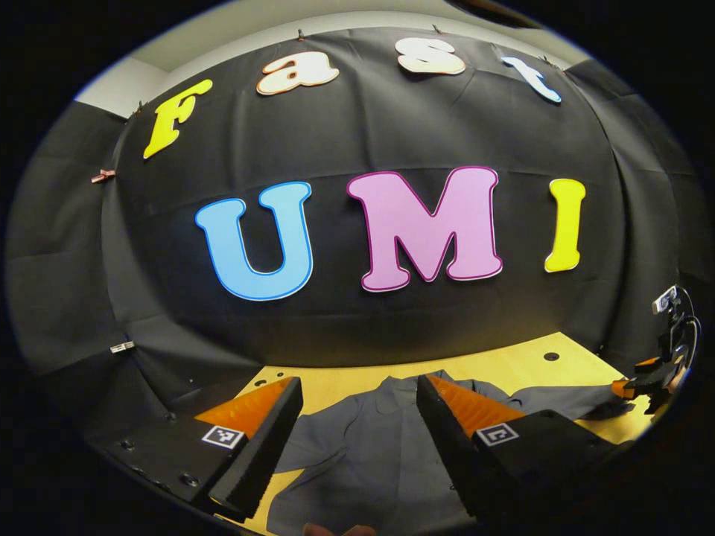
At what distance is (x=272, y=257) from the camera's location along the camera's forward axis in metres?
0.569

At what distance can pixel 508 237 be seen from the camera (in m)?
0.513

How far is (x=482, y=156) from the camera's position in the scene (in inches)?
18.08

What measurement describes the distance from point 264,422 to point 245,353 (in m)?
0.749

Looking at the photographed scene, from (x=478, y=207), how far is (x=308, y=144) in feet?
1.434

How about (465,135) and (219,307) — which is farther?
(219,307)

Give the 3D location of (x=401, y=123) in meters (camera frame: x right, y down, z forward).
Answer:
(0.105, -0.391, 0.465)

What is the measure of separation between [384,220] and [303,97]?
44.3 cm

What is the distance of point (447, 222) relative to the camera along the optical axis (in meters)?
0.512

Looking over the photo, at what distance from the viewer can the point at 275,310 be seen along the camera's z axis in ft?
2.020

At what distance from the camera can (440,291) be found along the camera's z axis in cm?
57.2

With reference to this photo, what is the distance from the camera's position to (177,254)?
1.878 feet

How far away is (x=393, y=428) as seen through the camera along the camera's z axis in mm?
395

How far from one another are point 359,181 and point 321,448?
64.3cm

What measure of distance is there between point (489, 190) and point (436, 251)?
0.220m

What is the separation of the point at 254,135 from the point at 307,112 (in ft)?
0.502

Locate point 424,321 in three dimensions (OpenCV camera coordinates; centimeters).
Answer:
(18.0, 16.3, 60.4)

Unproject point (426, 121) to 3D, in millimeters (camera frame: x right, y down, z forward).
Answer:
(165, -402, 456)

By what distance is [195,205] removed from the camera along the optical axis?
532 millimetres

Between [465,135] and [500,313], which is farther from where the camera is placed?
[500,313]
